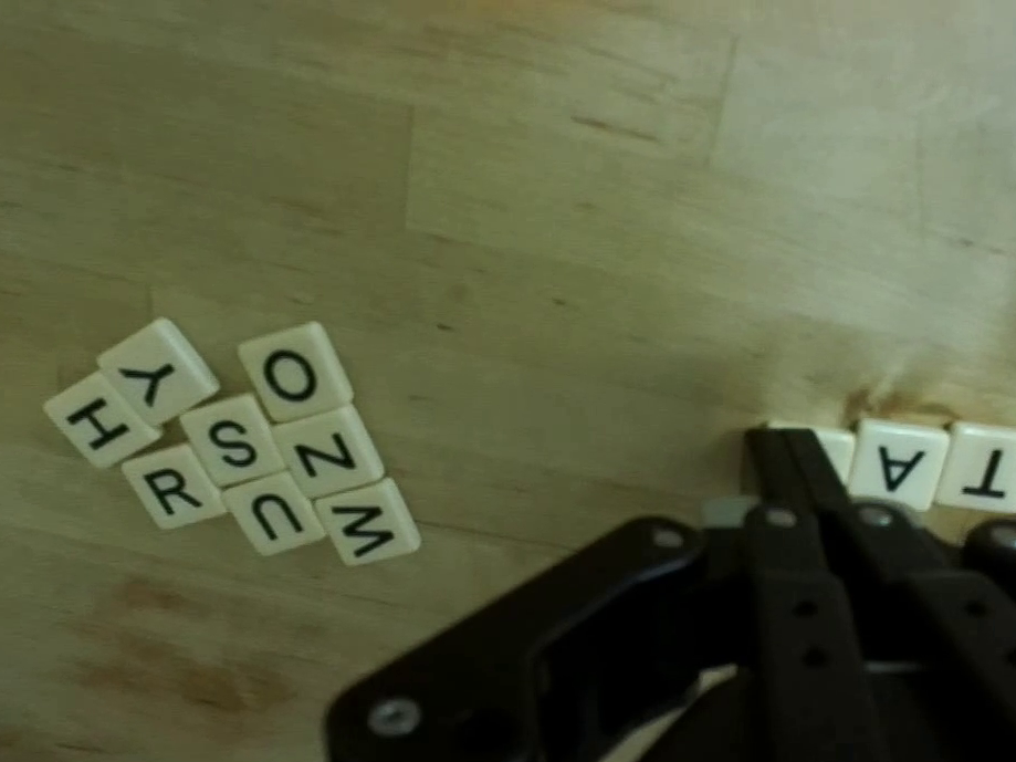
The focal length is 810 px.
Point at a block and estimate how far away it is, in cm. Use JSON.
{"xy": [154, 366], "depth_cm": 17.0}
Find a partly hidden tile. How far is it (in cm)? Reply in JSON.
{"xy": [168, 479], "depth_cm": 18.1}
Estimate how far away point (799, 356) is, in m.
0.165
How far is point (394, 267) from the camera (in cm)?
16.3
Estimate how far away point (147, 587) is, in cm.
20.0
